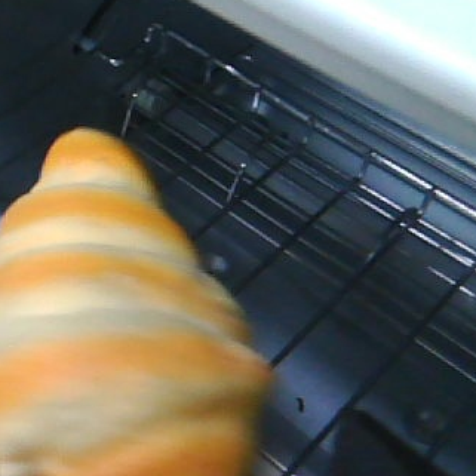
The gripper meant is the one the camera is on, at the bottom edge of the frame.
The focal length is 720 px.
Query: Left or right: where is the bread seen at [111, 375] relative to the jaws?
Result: The bread seen at [111, 375]? left.
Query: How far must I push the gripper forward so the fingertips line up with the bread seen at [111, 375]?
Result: About 0.03 metres.
